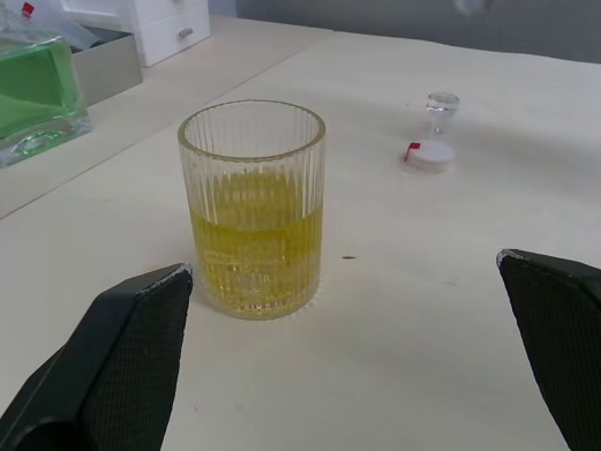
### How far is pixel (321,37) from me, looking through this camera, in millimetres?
About 719 millimetres

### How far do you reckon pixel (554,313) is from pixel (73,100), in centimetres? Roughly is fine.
About 42 centimetres

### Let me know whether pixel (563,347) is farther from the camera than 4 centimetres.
Yes

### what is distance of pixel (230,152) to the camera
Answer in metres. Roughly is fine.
About 0.24 metres

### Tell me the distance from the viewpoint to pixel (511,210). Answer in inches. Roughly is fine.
About 13 inches

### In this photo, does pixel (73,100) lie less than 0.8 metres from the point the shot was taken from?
Yes

